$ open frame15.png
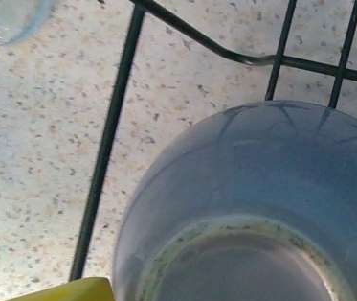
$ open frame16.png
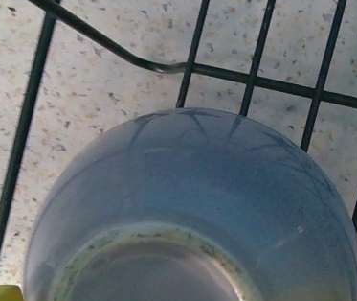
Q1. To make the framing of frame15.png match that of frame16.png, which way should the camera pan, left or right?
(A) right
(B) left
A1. (A) right

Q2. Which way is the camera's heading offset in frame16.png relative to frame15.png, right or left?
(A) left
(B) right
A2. (B) right

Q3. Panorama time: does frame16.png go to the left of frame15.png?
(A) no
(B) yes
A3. (A) no

